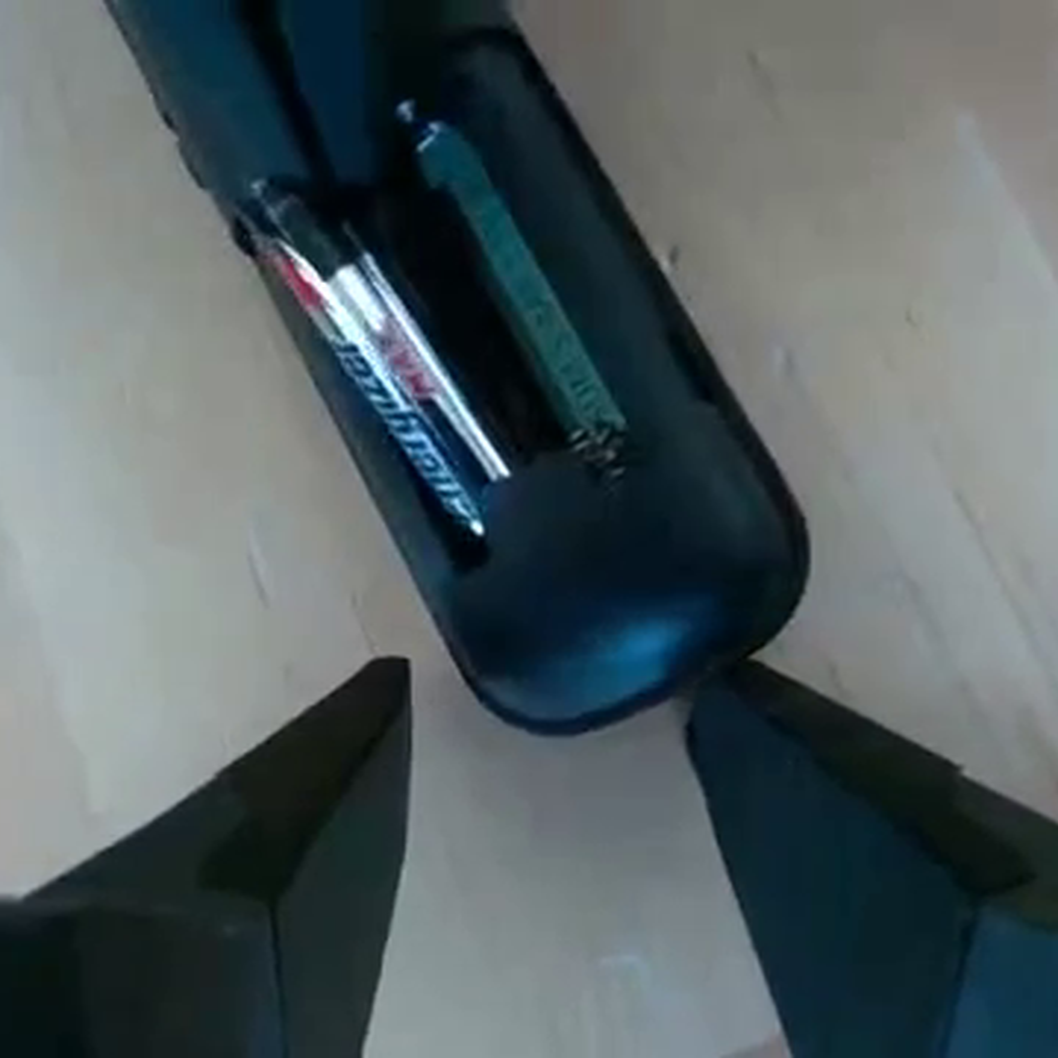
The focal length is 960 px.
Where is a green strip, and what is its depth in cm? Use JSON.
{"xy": [527, 295], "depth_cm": 9.4}
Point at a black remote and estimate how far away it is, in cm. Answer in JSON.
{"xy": [512, 351], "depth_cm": 9.4}
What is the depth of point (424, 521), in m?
0.10
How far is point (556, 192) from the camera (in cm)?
9.6
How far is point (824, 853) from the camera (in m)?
0.08
